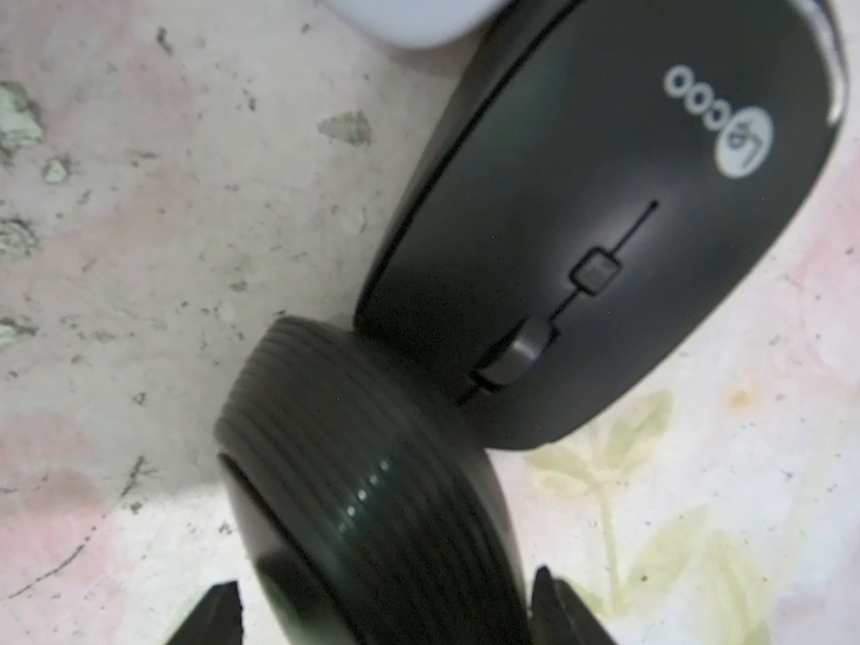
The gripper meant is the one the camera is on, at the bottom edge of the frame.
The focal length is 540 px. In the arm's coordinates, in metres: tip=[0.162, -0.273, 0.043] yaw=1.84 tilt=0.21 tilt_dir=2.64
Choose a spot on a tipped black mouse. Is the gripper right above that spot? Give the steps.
Tipped black mouse: pixel (379, 558)
Where the gripper would land: (367, 492)
Error right in the image ≈ -0.003 m
Error up in the image ≈ 0.026 m (measured in the arm's xy plane; from this camera angle, the point appears below the landing spot)
Image right, in the arm's axes = (cos(yaw), sin(yaw)) = (cos(1.84), sin(1.84)) = (-0.266, 0.964)
Image up, in the arm's axes = (-sin(yaw), cos(yaw)) = (-0.964, -0.266)
Move = error right · image right + error up · image up = -0.003 · (-0.266, 0.964) + 0.026 · (-0.964, -0.266) = (-0.024, -0.010) m
Goal = tip + move = (0.162, -0.273) + (-0.024, -0.010) = (0.138, -0.283) m
Length of the move = √((-0.024)² + (-0.010)²) = 0.026 m
Lined up (within 0.02 m)? 0.026 ≥ 0.02, so no
